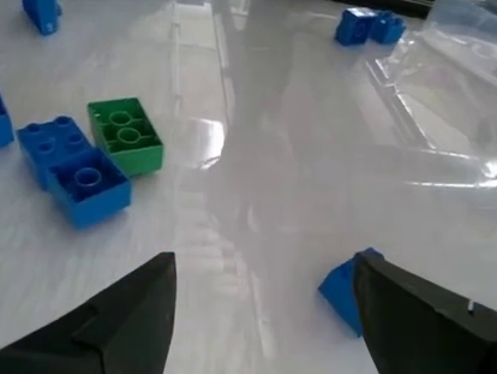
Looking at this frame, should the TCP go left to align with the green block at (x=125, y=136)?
Yes
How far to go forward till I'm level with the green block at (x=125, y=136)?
13.2 cm
